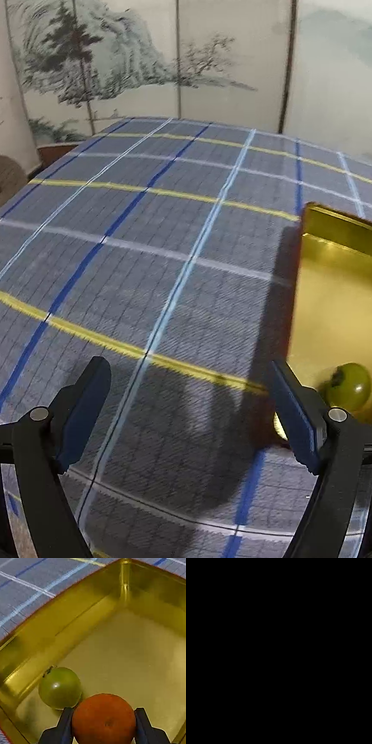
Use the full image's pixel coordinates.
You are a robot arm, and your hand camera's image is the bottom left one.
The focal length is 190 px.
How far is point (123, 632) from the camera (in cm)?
21.5
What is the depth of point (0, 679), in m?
0.179
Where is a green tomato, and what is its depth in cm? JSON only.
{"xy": [59, 686], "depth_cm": 15.1}
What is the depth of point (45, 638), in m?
0.206
